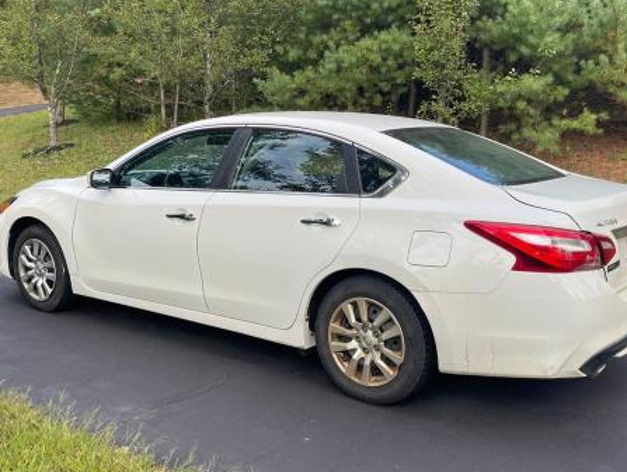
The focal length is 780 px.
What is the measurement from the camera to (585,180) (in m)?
4.66

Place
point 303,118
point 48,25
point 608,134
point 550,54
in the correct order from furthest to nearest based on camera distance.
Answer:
1. point 48,25
2. point 608,134
3. point 550,54
4. point 303,118

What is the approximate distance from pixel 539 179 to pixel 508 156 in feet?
1.37

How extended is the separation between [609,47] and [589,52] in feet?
1.55

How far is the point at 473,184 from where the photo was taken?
4.07 m

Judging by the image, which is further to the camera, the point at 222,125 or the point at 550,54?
the point at 550,54

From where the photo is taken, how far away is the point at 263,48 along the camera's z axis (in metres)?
12.7

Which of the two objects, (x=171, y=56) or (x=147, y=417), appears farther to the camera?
(x=171, y=56)

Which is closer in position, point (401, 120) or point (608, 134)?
point (401, 120)

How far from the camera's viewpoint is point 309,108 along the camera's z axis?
11811 mm

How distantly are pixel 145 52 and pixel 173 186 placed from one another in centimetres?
915

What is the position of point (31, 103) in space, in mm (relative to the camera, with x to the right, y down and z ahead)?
(-11738, -5522, 32793)

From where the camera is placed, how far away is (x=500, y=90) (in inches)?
390

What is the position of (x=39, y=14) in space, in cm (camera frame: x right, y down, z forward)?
(-557, -450, 1603)

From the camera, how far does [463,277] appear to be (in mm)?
3889

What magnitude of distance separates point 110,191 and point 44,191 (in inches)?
30.8

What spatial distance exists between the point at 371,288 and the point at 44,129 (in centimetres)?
1748

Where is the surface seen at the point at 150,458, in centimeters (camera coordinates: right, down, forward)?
(-73, 100, 352)

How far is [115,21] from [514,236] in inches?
505

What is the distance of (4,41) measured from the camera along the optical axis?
1601cm

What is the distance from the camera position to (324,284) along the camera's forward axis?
444 cm

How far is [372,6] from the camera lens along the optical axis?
10781 mm

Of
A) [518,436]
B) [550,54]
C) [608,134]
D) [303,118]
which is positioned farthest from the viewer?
[608,134]
